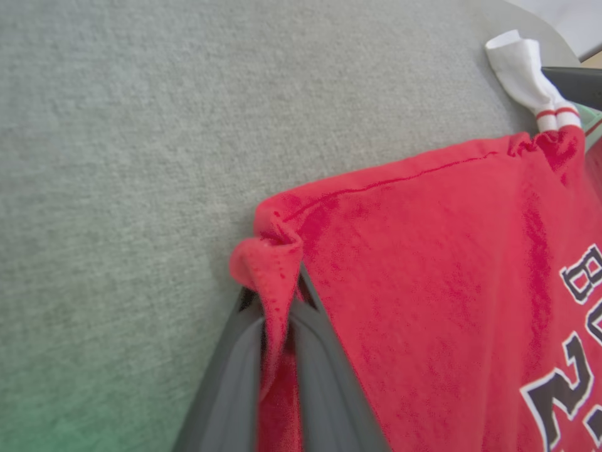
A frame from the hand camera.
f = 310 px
farther item, the spot at (x=174, y=63) vs the spot at (x=70, y=395): spot at (x=174, y=63)
farther item, the spot at (x=54, y=52) vs the spot at (x=402, y=224): spot at (x=402, y=224)
the spot at (x=367, y=267) depth value (cm): 11.2
the spot at (x=17, y=34) camera range (cm): 7.9
